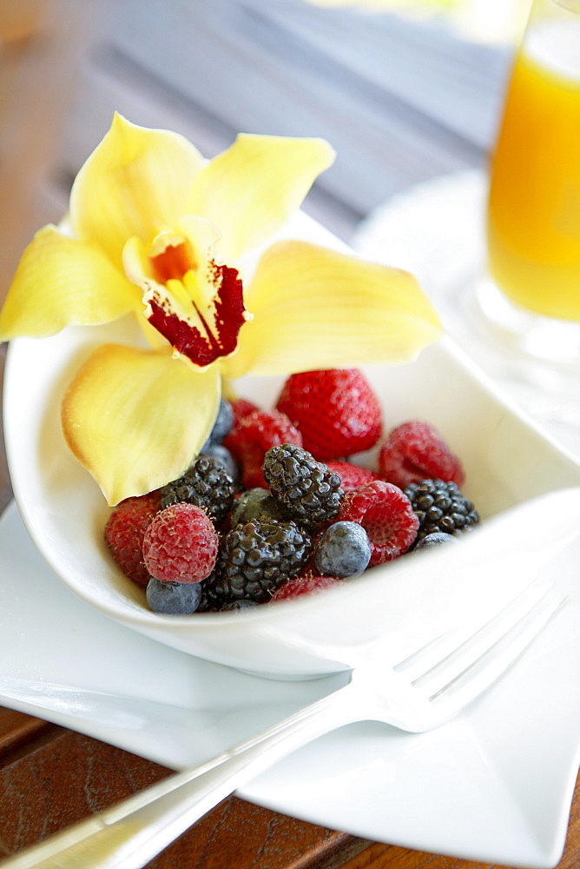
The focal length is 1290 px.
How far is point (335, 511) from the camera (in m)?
0.301
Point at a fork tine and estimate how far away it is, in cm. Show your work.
Position in the image: (466, 640)
Edges: (407, 678), (551, 584)
Size in pixels = √((551 - 407)² + (678 - 584)²) = 172 px
Actual size ≈ 4.0 cm
Distance from the camera = focal length · actual size / size in pixels = 1290 · 4.0 / 172 = 30.0 cm
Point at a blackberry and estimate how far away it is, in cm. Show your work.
Position in the image: (259, 560)
Edges: (212, 592), (301, 530)
Size in pixels = √((301 - 212)² + (592 - 530)²) = 108 px
Actual size ≈ 2.4 cm
Distance from the camera = focal length · actual size / size in pixels = 1290 · 2.4 / 108 = 28.7 cm
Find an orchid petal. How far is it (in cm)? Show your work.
Position in the image: (329, 313)
Edges: (242, 327), (433, 309)
Size in pixels = √((433 - 242)² + (327 - 309)²) = 192 px
Actual size ≈ 4.9 cm
Distance from the camera = focal length · actual size / size in pixels = 1290 · 4.9 / 192 = 32.9 cm
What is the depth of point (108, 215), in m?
0.329
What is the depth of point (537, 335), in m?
0.436
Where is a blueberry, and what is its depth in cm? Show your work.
Position in the image: (343, 550)
Edges: (320, 572), (364, 530)
Size in pixels = √((364 - 320)² + (572 - 530)²) = 61 px
Actual size ≈ 1.3 cm
Distance from the camera = focal length · actual size / size in pixels = 1290 · 1.3 / 61 = 27.5 cm
